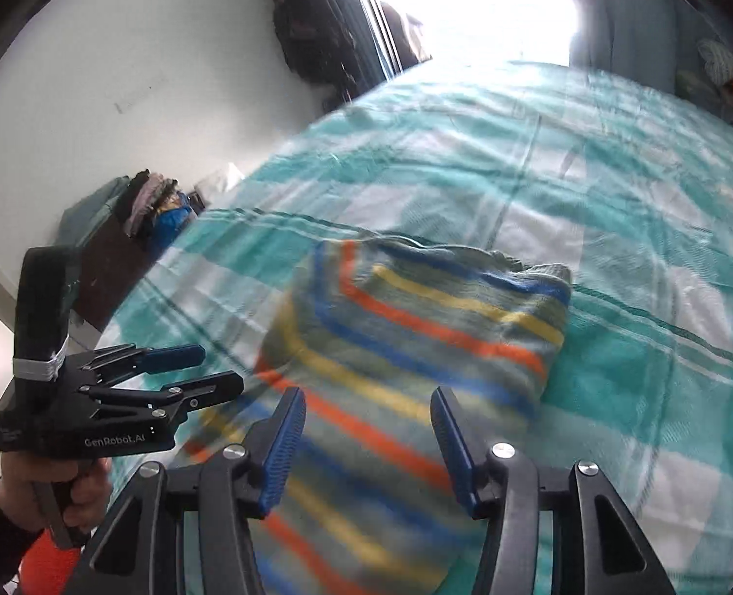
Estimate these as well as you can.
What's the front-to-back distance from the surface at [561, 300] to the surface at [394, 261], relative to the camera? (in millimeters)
83 mm
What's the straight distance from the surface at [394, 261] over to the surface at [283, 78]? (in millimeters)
2201 mm
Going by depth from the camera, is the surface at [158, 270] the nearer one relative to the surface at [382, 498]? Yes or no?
No
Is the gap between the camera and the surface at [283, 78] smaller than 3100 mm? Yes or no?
Yes
